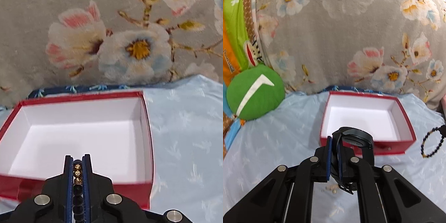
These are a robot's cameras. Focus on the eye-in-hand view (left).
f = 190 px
Question: What's the depth of point x=154, y=95 in this frame?
Answer: 55.7 cm.

Question: what depth is point x=113, y=164 at
Answer: 40.9 cm.

Question: How far does the camera sit from point x=58, y=98?
Answer: 48.2 cm.

Question: how about point x=7, y=41, is it farther than 85 cm from the camera
Return a boolean.
Answer: False

Question: Point x=49, y=120 — depth?
Answer: 52.2 cm.

